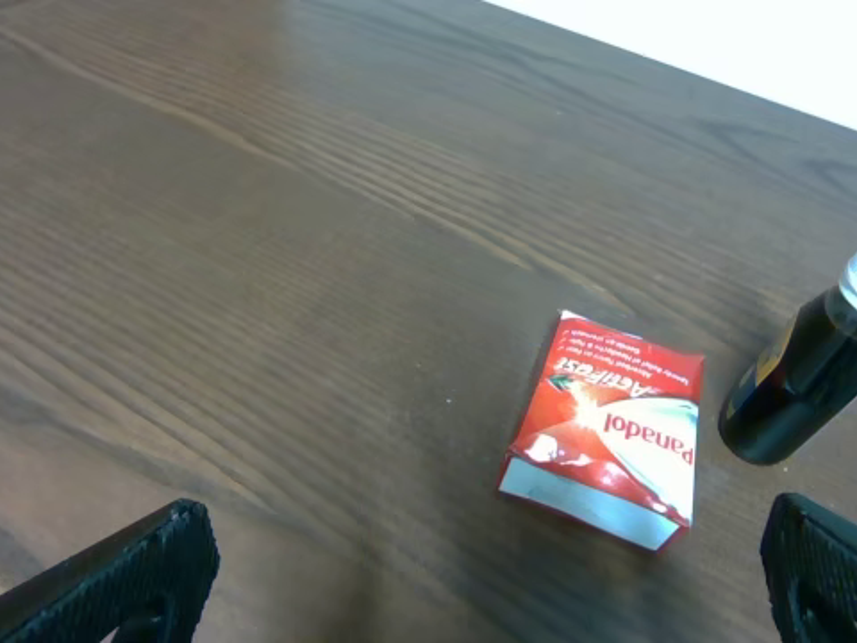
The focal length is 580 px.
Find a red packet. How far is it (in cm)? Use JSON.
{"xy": [604, 447], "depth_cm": 22.1}
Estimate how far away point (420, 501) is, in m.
0.231
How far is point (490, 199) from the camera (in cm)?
36.9
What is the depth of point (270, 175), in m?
0.353
